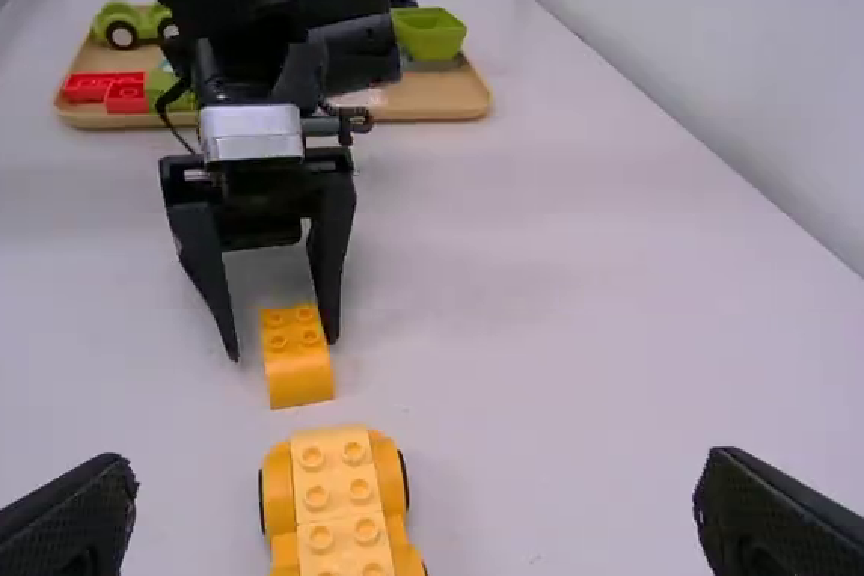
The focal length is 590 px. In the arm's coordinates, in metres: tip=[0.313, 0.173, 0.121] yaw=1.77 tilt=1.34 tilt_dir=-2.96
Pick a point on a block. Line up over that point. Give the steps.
Block: pixel (299, 373)
Going straight down, the gripper lands: below the picture
Gap right in the picture ≈ -0.046 m
Gap up in the picture ≈ 0.140 m
Picture right, in the arm's axes = (cos(yaw), sin(yaw)) = (cos(1.77), sin(1.77)) = (-0.198, 0.980)
Picture up, in the arm's axes = (-sin(yaw), cos(yaw)) = (-0.980, -0.198)
Move = gap right · picture right + gap up · picture up = -0.046 · (-0.198, 0.980) + 0.140 · (-0.980, -0.198) = (-0.128, -0.073) m
Goal = tip + move = (0.313, 0.173) + (-0.128, -0.073) = (0.185, 0.100) m
Length of the move = √((-0.128)² + (-0.073)²) = 0.147 m
Lined up before the move (within 0.02 m)? 0.147 ≥ 0.02, so no
